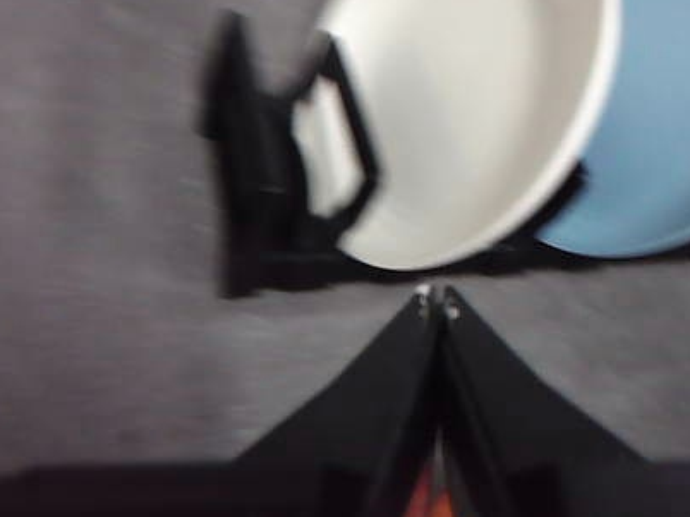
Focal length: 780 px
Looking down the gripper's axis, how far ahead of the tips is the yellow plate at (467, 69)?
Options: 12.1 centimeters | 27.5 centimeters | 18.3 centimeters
27.5 centimeters

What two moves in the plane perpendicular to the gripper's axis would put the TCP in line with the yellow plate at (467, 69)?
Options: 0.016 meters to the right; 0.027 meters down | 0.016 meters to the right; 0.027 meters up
0.016 meters to the right; 0.027 meters down

